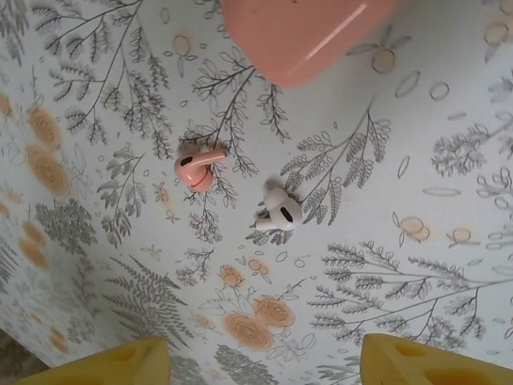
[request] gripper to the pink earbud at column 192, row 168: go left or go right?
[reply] left
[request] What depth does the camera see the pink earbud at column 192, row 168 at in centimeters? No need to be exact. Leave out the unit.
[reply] 19
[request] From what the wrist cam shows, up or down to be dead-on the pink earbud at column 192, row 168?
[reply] up
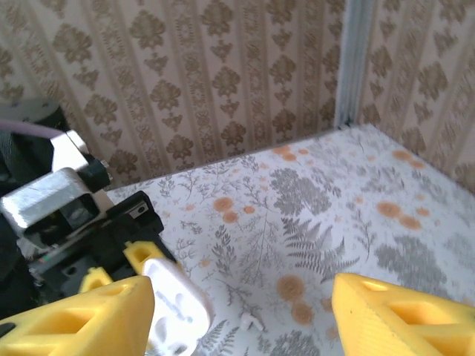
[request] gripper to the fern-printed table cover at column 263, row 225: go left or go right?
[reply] right
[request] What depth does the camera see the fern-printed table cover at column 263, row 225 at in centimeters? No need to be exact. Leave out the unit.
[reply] 52
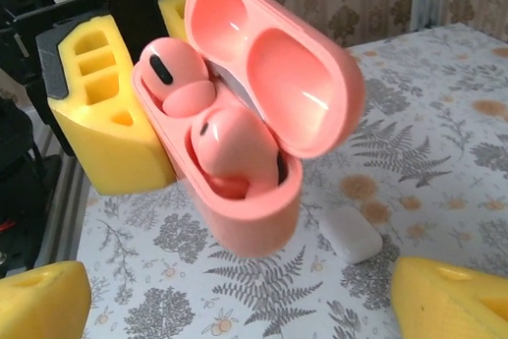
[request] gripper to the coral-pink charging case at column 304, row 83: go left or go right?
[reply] right
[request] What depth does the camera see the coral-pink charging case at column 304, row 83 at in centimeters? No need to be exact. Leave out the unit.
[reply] 8
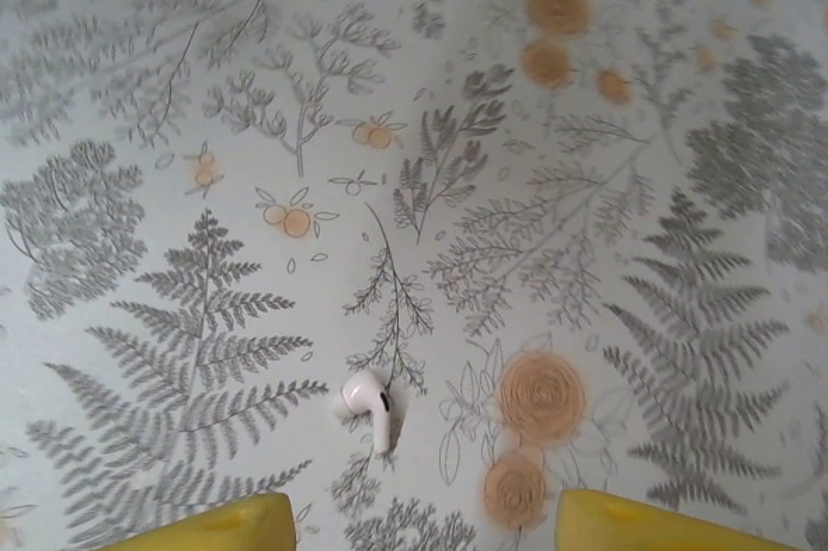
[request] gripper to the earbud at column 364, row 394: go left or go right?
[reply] left
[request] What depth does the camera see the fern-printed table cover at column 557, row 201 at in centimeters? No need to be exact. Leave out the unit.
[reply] 27
